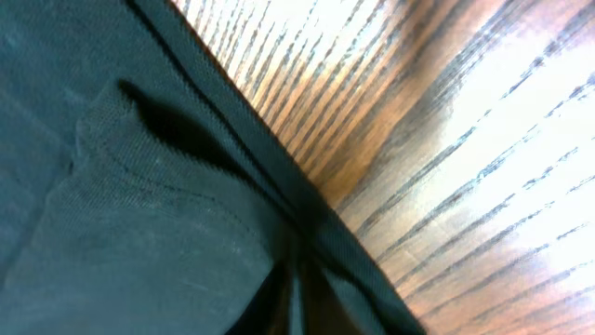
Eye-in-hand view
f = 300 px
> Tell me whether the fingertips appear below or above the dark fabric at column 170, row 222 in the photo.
below
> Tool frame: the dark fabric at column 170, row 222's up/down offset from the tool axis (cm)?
up: 0.5 cm
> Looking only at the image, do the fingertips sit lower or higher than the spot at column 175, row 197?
lower
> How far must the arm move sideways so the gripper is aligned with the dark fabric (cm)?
left: 4.6 cm
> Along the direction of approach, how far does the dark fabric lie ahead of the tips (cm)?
~2.1 cm
